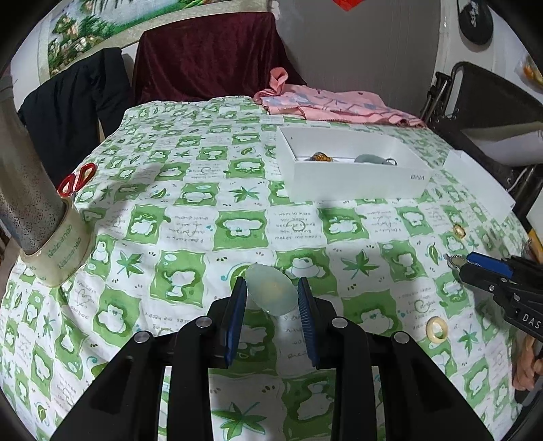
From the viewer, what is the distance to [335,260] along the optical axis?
16.0 cm

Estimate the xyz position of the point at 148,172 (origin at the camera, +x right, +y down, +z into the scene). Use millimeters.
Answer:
(-168, -79, 239)

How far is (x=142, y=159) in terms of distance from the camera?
266 millimetres

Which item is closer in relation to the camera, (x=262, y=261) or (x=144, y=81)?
(x=262, y=261)

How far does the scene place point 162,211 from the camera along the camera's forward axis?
7.20 inches

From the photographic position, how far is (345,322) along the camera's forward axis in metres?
0.076

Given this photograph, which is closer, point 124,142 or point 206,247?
point 206,247

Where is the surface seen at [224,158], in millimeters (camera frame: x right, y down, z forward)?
(-63, -95, 260)

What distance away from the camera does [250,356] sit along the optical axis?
0.355 ft

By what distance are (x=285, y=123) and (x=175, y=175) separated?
239mm

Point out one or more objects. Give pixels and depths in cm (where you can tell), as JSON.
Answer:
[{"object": "gold ring", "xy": [459, 231]}, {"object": "tape roll", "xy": [58, 248]}, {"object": "green-and-white tablecloth", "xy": [190, 237], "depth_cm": 16.7}, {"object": "white box", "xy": [353, 170], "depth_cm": 18.5}, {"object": "pale green disc", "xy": [270, 294], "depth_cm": 12.5}, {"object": "steel flask", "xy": [24, 190]}]

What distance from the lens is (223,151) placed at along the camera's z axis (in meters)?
0.275

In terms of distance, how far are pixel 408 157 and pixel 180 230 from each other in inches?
11.73

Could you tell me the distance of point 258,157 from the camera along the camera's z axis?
10.23 inches

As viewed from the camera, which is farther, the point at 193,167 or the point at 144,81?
the point at 144,81

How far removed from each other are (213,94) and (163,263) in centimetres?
55.6

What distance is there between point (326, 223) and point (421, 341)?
0.435ft

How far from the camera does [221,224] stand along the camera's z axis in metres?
0.179
